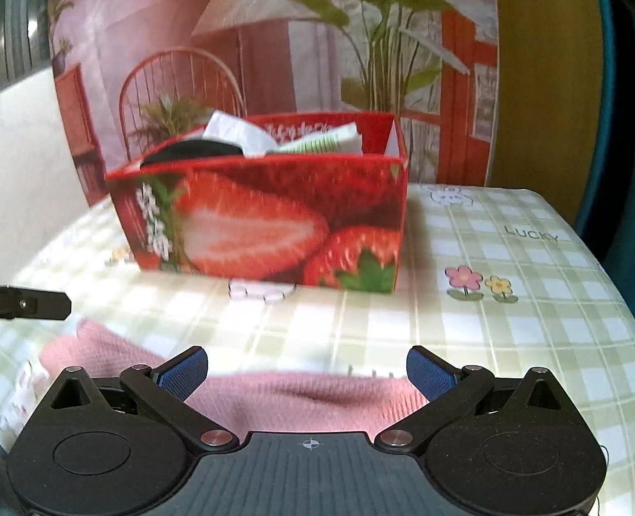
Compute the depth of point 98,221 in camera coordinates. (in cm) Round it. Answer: 49cm
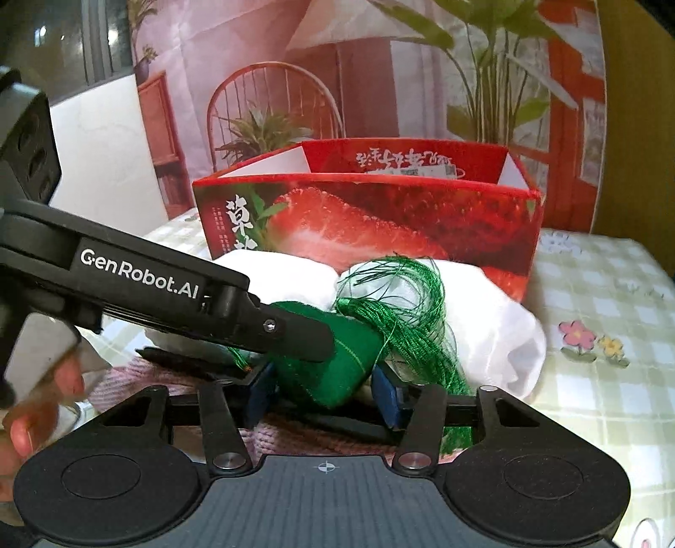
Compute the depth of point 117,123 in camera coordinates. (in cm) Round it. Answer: 89cm
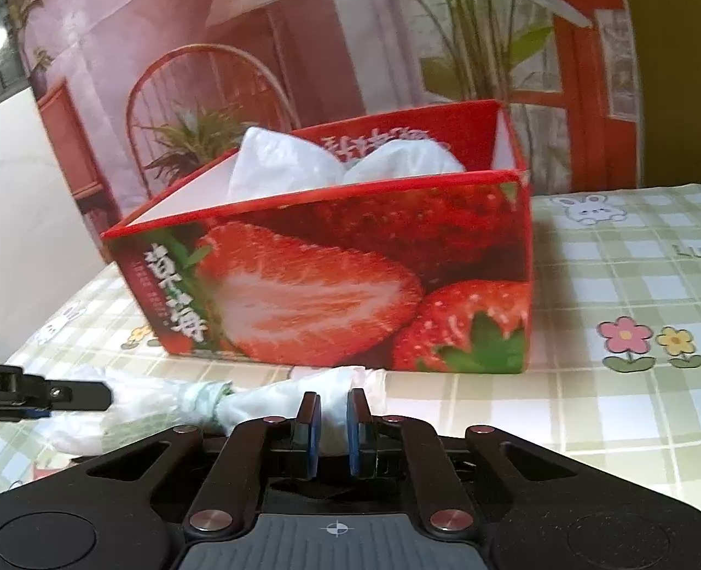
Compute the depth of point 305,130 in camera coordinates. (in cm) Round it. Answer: 43cm
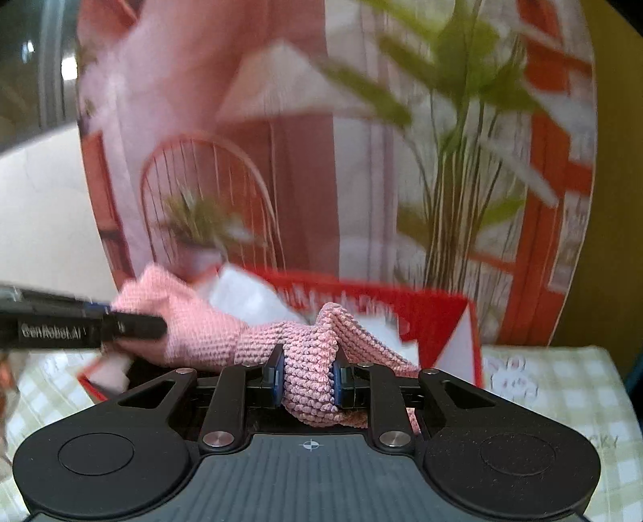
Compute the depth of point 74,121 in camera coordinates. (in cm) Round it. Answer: 75cm
